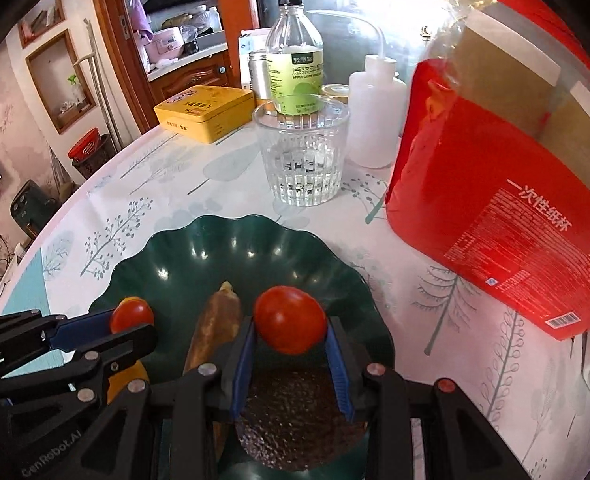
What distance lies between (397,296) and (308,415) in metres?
0.121

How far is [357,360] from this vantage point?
0.269ft

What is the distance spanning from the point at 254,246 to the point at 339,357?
11.9 cm

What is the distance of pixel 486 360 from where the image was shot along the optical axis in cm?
13.4

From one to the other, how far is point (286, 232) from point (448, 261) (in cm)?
13.9

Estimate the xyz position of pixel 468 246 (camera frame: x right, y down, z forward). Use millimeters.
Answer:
(129, 2, 146)

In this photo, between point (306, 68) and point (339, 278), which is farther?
point (306, 68)

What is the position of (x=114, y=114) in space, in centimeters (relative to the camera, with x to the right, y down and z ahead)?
(-97.4, -71.9, 91.7)

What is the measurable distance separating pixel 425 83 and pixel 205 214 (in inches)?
8.64

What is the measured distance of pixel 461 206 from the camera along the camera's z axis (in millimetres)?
129

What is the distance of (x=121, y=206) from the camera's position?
25.7 cm

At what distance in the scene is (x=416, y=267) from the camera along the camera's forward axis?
0.618ft

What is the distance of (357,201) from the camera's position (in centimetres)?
23.4

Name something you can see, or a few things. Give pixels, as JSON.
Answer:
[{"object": "glass", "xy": [301, 154]}, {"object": "red bag", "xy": [498, 209]}]

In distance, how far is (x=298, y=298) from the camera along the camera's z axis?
0.359ft

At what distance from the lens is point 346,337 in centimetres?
9.7

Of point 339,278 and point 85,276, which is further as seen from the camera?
point 85,276

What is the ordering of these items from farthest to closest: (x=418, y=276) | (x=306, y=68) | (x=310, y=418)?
(x=306, y=68)
(x=418, y=276)
(x=310, y=418)
